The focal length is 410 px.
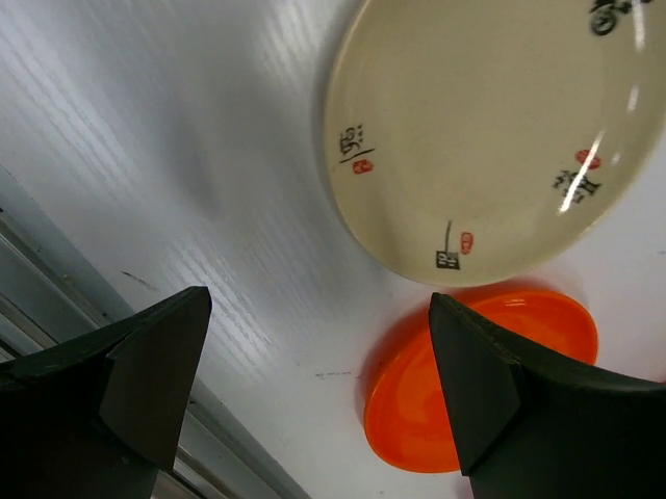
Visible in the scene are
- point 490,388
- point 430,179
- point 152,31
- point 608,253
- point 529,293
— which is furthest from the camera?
point 608,253

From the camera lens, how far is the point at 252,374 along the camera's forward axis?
0.219 metres

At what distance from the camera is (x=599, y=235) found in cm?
22.4

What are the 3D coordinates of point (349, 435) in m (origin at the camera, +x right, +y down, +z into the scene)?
(0.010, 0.118, 0.264)

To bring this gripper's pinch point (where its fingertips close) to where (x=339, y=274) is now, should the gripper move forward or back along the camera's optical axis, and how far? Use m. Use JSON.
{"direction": "forward", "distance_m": 0.049}

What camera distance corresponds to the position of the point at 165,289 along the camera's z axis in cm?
18.2

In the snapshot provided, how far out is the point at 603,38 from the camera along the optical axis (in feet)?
0.531

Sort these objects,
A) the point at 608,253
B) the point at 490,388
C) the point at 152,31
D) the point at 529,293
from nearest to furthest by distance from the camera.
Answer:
1. the point at 490,388
2. the point at 152,31
3. the point at 529,293
4. the point at 608,253

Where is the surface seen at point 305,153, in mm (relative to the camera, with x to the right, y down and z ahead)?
(-11, -40, 165)

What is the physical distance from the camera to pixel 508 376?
80mm

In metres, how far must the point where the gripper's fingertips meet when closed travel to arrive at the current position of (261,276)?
0.049

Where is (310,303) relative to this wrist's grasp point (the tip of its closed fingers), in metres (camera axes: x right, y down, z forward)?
(-0.005, 0.008, 0.054)

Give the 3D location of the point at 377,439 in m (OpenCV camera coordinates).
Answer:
(0.027, 0.112, 0.245)

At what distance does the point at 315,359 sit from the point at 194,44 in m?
0.159

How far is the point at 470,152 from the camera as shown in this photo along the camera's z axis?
6.92 inches

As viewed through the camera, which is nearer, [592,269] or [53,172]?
[53,172]

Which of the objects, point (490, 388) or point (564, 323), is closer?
point (490, 388)

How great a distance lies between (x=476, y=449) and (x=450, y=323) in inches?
1.38

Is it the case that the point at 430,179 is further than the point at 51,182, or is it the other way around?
the point at 430,179

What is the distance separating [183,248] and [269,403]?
10.9 cm

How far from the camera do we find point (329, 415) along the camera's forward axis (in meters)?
0.249

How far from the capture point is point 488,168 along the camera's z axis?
181mm

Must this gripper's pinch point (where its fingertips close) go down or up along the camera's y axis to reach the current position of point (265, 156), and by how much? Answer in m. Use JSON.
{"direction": "up", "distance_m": 0.055}

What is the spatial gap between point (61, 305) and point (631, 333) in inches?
13.40

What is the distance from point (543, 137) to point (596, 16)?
4.8cm

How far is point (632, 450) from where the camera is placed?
5.2cm

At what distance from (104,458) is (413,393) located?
0.625 feet
